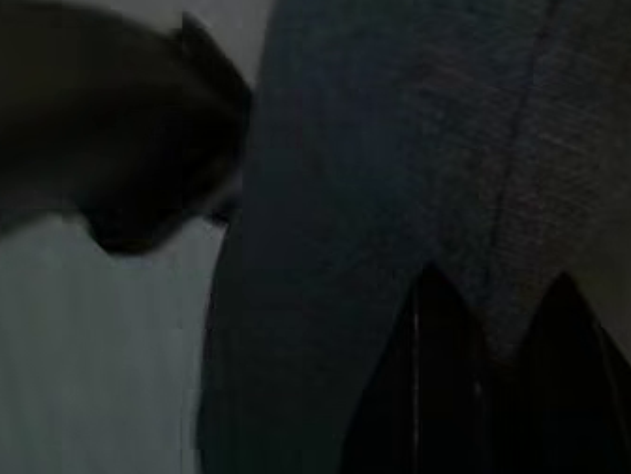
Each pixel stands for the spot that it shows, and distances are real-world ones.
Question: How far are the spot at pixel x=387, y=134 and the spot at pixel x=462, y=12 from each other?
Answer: 1.8 centimetres

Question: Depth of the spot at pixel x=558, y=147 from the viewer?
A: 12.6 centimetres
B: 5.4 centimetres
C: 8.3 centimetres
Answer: C

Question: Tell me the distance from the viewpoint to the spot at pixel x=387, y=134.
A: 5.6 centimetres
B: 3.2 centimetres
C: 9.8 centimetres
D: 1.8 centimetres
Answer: C

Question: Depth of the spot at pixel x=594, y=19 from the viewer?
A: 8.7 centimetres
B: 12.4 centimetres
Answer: A

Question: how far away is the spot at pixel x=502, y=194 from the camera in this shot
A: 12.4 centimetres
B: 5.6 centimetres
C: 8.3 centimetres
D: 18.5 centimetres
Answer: C

